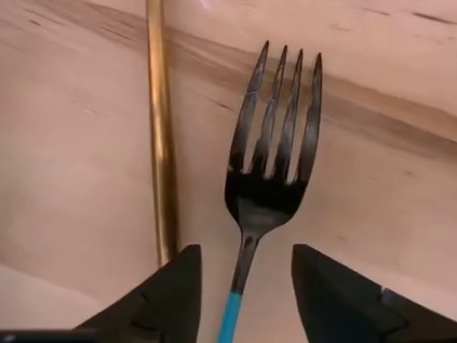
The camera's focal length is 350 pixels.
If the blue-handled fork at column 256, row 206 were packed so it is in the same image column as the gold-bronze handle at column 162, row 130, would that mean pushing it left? Yes.
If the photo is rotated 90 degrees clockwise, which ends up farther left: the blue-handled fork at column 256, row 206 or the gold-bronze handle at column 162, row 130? The blue-handled fork.
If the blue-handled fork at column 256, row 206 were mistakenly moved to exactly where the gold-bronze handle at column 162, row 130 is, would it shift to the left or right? Left.
